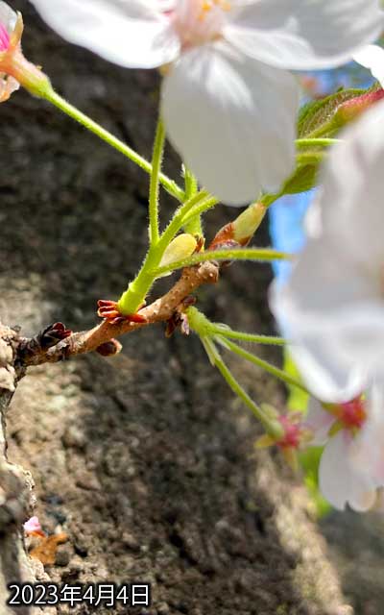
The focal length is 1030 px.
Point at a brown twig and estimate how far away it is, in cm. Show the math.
Location: (126, 327)
Opposite edges: (24, 365), (218, 273)
Span in the image = sqrt((218 - 24)^2 + (365 - 273)^2) = 215 px
Real span ≈ 2.6 cm
Distance from the camera = focal length * real span / span in the image = 1030 * 2.6 / 215 = 12.5 cm
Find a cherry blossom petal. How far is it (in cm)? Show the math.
Location: (231, 121)
Opposite edges: (195, 48), (268, 190)
Span in the image = sqrt((268 - 195)^2 + (190 - 48)^2) = 160 px
Real span ≈ 1.5 cm
Distance from the camera = focal length * real span / span in the image = 1030 * 1.5 / 160 = 9.7 cm
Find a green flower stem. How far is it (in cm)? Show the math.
Location: (111, 140)
Opposite edges: (42, 90), (184, 196)
Span in the image = sqrt((184 - 42)^2 + (196 - 90)^2) = 177 px
Real span ≈ 2.0 cm
Distance from the camera = focal length * real span / span in the image = 1030 * 2.0 / 177 = 11.6 cm
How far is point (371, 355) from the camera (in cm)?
8.2
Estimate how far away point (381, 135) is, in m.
0.085
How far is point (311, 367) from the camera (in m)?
0.083
